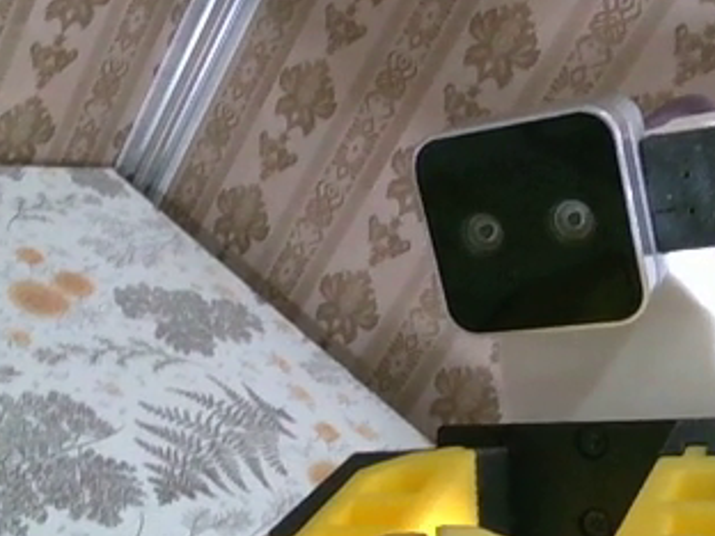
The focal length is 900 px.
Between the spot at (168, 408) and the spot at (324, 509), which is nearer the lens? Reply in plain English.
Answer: The spot at (324, 509) is closer.
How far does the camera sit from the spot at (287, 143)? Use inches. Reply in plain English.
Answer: Looks like 33.2 inches.
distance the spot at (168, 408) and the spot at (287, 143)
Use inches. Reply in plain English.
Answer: 13.1 inches or so.
